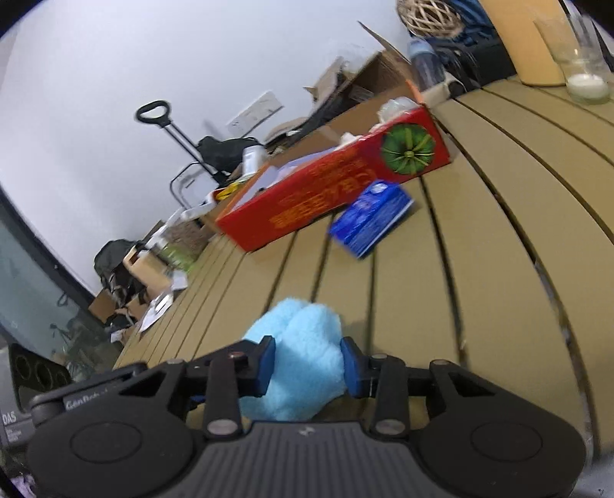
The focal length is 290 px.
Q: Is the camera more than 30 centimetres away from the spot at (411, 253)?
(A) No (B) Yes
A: (A) No
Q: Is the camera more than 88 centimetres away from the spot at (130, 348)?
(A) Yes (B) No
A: (B) No
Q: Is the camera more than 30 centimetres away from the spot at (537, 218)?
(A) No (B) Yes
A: (A) No
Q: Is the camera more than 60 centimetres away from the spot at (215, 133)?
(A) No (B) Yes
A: (B) Yes
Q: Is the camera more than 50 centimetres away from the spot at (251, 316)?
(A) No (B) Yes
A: (A) No
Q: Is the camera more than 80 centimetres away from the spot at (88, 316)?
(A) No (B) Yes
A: (B) Yes
